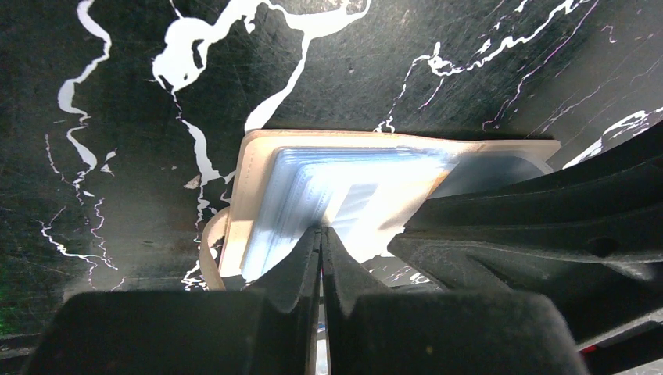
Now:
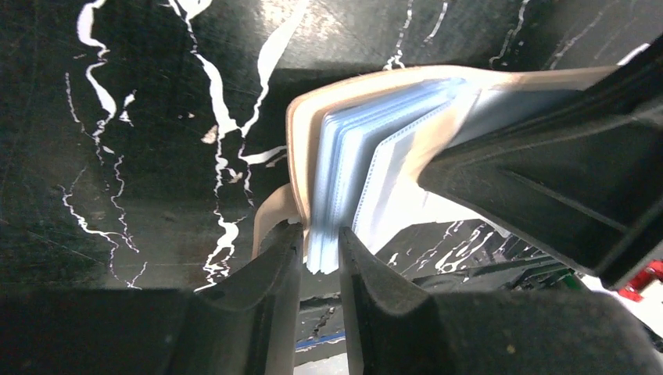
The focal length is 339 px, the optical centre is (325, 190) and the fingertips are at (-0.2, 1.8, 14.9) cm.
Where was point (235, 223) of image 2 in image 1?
[215, 248]
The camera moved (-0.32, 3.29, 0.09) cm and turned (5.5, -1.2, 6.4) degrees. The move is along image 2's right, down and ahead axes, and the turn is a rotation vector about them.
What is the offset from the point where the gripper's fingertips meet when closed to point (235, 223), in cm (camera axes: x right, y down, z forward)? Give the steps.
In image 1: (215, 248)
Lens distortion: small
Without the rotation = (215, 248) rotated by (-5.5, 1.2, -6.4) degrees = (229, 293)
Disparity in y = 293 − 223 = 70 px
Pixels from centre = 293 − 190 = 103 px
Depth = (focal length × move down − pixels from centre × move ahead) / disparity = (339 × 3.29 − 103 × 0.09) / 70 = (1115.31 − 9.27) / 70 = 1106.04 / 70 = 15.8 cm
Right of the camera = (x − centre x) × depth / focal length = (235 − 325) × 15.8 / 339 = -4.2 cm
Down from the camera = (y − centre y) × depth / focal length = (223 − 190) × 15.8 / 339 = 1.5 cm
Offset = (right, down, depth) − fingertips = (-4.2, 1.5, 15.8) − (-0.2, 1.8, 14.9) = (-4.0, -0.3, 0.9) cm
Between the fingers? maybe
